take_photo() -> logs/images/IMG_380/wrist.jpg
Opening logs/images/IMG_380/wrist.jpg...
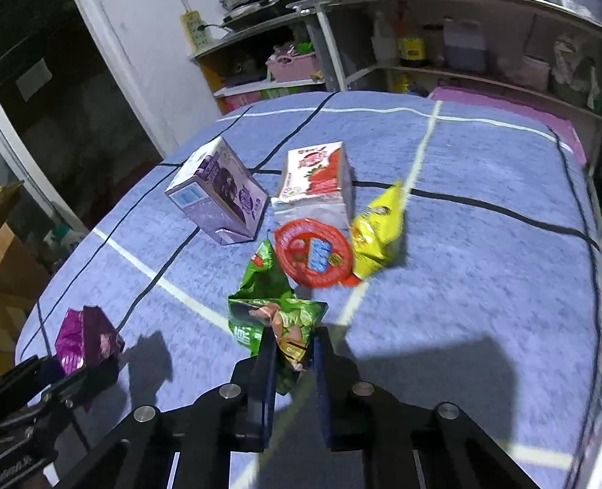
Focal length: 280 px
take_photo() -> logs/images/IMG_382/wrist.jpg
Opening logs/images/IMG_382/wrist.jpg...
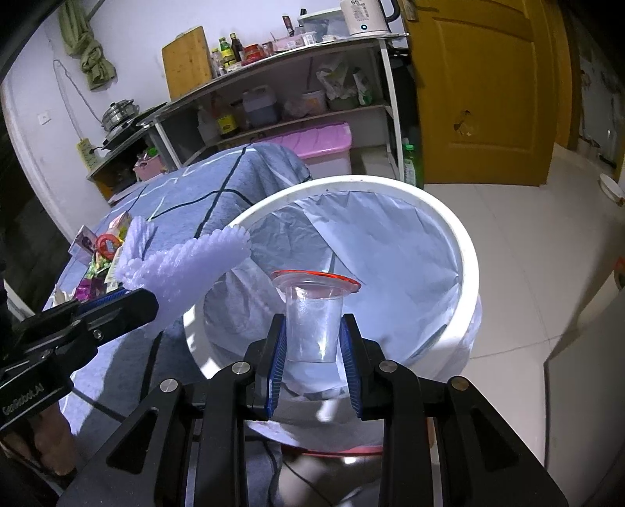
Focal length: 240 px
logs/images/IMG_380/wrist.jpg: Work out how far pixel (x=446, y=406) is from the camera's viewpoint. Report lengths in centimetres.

6.3

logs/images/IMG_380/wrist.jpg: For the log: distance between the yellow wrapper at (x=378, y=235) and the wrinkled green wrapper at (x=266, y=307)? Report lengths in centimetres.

7.0

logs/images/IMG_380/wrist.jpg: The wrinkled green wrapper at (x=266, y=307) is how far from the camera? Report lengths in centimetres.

11.6

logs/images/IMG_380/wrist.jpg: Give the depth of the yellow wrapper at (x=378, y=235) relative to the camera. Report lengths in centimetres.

14.4

